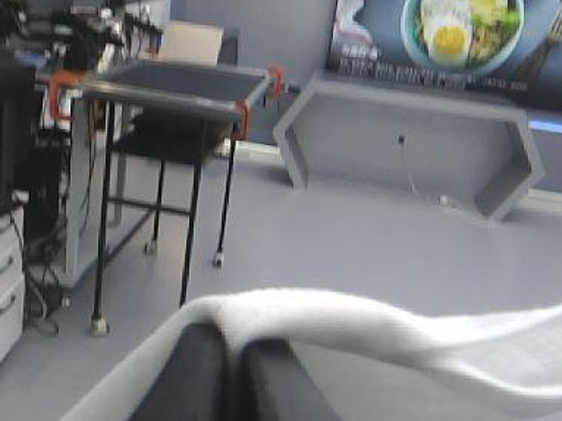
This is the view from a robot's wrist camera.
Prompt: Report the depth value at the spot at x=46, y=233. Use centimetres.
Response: About 278.6 cm.

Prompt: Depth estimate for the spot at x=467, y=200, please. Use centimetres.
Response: About 530.0 cm.

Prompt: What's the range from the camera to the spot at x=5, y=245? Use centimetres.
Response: About 231.3 cm.

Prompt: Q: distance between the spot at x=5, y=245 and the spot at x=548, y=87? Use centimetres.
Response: About 397.5 cm.

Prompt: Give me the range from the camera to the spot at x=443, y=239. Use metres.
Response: About 4.539 m.

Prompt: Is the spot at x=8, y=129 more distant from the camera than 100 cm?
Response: Yep.

